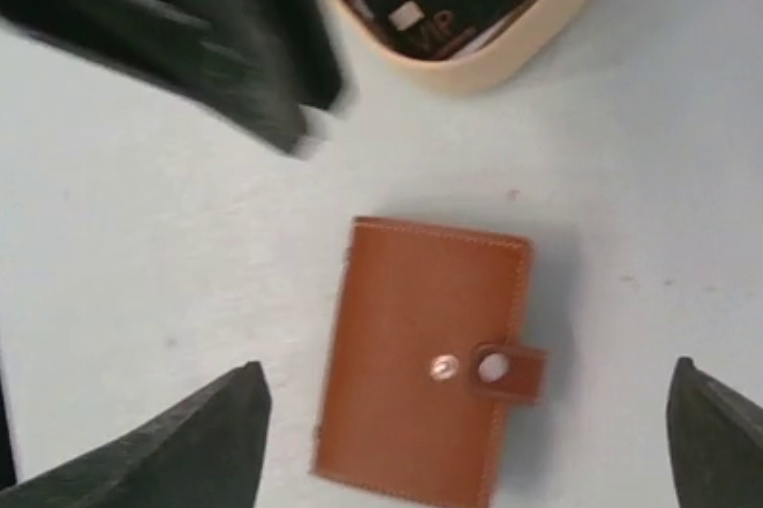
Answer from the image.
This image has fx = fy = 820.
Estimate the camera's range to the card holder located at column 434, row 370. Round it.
12 inches

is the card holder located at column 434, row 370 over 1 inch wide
yes

